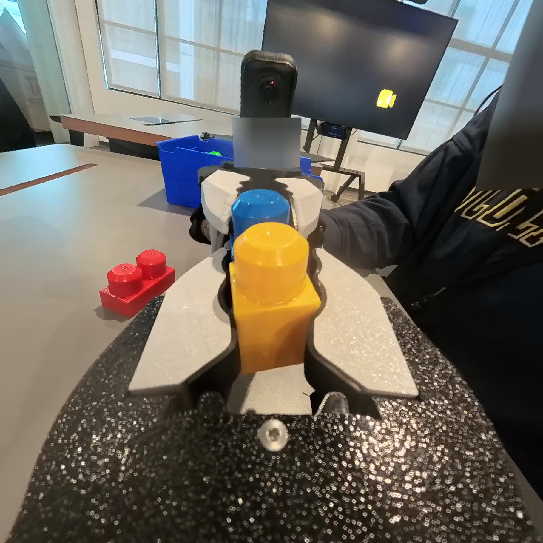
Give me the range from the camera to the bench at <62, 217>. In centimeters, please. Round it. about 34 centimeters
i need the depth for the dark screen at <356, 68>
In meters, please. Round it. about 2.20 meters
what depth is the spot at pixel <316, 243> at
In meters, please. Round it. about 0.22 meters
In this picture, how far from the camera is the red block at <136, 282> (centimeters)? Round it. about 22 centimeters
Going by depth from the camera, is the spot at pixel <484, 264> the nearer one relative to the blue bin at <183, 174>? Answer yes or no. yes
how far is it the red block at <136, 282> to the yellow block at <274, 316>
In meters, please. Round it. about 0.18 meters
